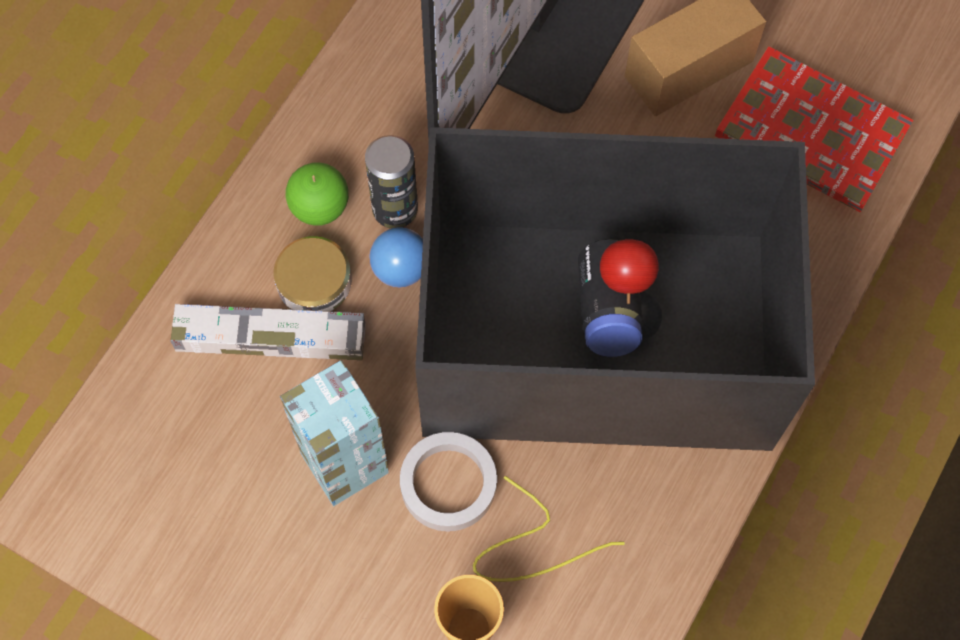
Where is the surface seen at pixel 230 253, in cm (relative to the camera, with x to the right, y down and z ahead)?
(-28.4, -7.6, 173.1)

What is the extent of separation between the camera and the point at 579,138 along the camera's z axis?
5.049 feet

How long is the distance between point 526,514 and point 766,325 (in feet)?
1.11

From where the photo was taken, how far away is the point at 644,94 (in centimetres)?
179.1

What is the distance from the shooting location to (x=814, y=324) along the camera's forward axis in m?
1.70

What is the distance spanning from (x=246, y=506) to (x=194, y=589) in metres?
0.10

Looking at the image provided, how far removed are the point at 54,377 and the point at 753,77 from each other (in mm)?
1337

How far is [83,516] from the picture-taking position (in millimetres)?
1617

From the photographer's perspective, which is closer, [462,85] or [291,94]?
[462,85]

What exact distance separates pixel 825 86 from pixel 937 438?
933 millimetres

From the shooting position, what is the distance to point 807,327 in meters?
1.47

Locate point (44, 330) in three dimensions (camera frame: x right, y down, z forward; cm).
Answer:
(-73.9, 1.8, 258.1)

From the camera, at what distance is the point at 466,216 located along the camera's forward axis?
171.9cm

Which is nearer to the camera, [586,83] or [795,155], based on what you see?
[795,155]

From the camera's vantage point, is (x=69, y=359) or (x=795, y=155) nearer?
(x=795, y=155)

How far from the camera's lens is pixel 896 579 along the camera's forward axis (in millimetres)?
2365

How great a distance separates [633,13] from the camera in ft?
6.03
